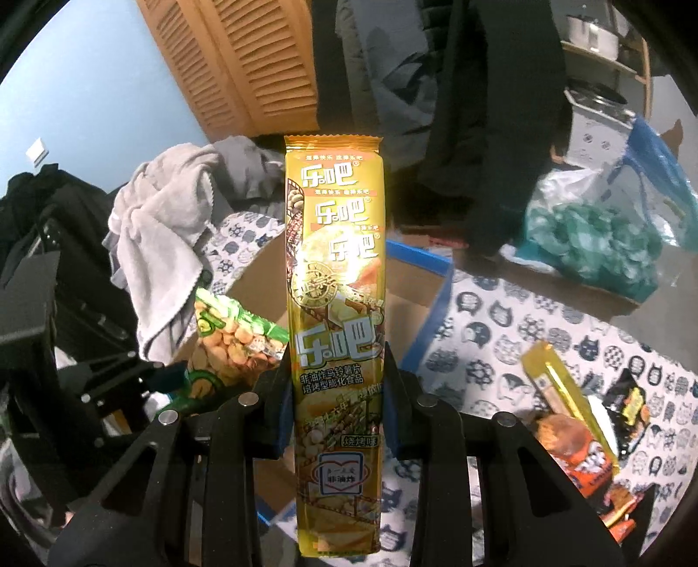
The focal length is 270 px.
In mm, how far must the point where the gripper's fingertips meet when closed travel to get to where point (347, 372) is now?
36

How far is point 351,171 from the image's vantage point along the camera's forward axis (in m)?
0.100

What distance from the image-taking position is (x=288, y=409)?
3.35 inches

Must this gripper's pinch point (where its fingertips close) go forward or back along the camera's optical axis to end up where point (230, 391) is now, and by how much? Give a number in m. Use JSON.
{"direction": "forward", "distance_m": 0.020}

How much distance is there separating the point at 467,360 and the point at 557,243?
26.1 cm

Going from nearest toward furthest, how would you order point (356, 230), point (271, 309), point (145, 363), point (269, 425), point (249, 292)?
1. point (269, 425)
2. point (356, 230)
3. point (145, 363)
4. point (249, 292)
5. point (271, 309)

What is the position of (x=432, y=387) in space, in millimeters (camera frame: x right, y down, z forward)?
(111, 123, 284)

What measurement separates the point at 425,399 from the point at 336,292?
0.048 meters

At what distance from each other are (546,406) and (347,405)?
1.024 ft

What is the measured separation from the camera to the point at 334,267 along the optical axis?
9.7 centimetres

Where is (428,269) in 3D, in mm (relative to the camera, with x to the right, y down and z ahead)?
(100, -14, 285)

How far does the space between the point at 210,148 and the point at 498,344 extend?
33.50 inches

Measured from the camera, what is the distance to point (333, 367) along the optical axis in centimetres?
9.3

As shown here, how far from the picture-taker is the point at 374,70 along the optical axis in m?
0.387

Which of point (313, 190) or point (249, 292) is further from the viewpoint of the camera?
point (249, 292)

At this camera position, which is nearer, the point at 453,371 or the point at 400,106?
the point at 453,371

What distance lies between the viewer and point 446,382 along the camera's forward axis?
0.922ft

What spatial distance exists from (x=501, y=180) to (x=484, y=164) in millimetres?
39

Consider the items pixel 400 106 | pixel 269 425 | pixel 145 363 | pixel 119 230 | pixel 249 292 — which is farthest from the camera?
pixel 119 230

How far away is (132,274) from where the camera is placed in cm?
43.6

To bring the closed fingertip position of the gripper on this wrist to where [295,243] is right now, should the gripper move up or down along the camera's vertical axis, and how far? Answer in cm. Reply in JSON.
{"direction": "up", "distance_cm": 5.1}

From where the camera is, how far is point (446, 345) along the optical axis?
0.312m

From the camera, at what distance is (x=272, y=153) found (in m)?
0.930

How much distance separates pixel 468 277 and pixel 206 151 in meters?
0.751

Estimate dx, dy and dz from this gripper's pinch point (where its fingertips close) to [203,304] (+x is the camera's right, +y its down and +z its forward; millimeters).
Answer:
(-92, -22, 37)

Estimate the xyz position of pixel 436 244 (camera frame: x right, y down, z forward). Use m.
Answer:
(0.295, -0.112, 0.764)

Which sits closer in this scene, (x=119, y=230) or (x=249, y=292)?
(x=249, y=292)
